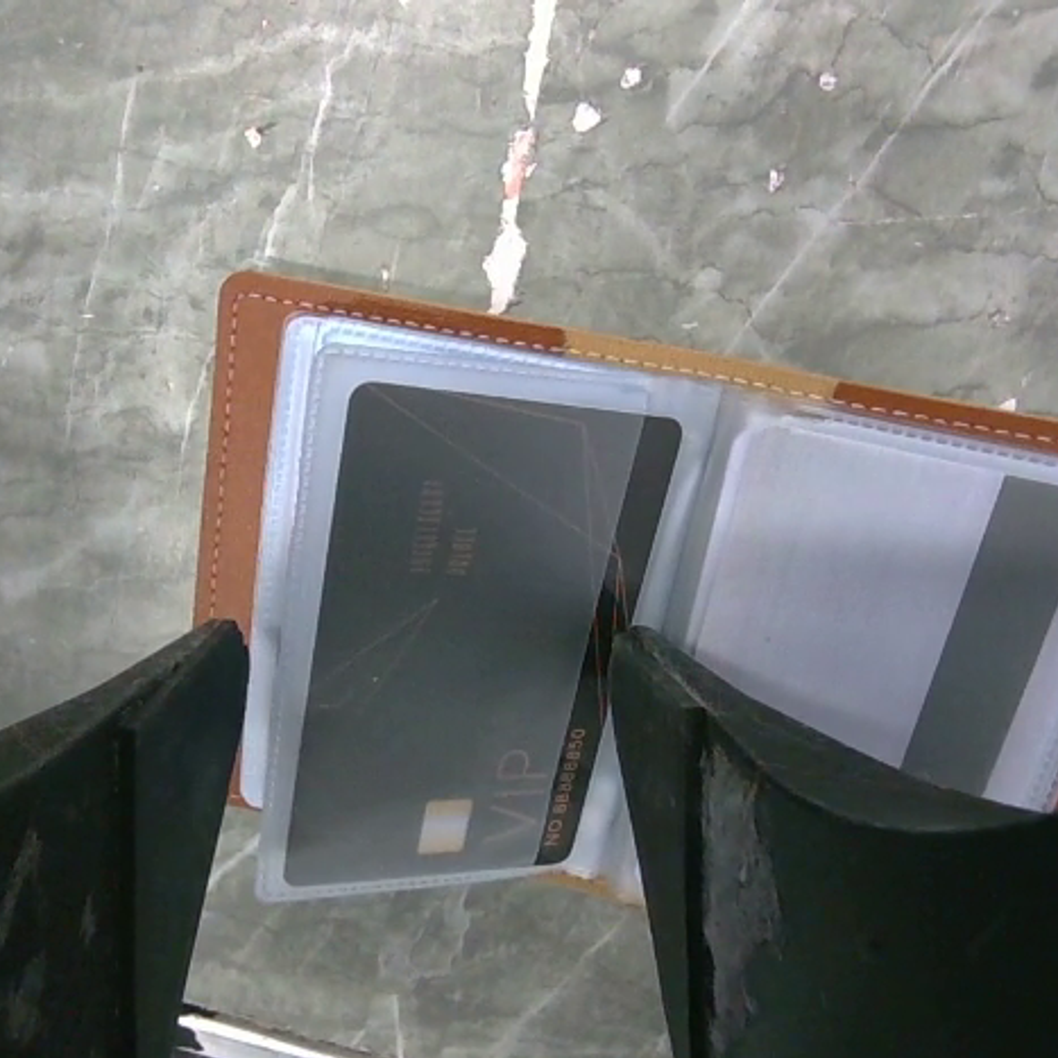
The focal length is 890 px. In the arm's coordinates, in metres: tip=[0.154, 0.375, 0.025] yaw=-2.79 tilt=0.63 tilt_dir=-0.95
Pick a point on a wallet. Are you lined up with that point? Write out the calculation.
Wallet: at (451, 497)
Going straight down, the gripper lands at: (442, 637)
Error right in the picture ≈ 0.002 m
Error up in the picture ≈ 0.025 m
Picture right, in the arm's axes = (cos(yaw), sin(yaw)) = (cos(-2.79), sin(-2.79)) = (-0.939, -0.344)
Picture up, in the arm's axes = (-sin(yaw), cos(yaw)) = (0.344, -0.939)
Move = error right · picture right + error up · picture up = 0.002 · (-0.939, -0.344) + 0.025 · (0.344, -0.939) = (0.007, -0.024) m
Target = tip + move = (0.154, 0.375) + (0.007, -0.024) = (0.161, 0.351) m
Distance to move = √(0.007² + (-0.024)²) = 0.025 m
Lined up (within 0.02 m)? 0.025 ≥ 0.02, so no
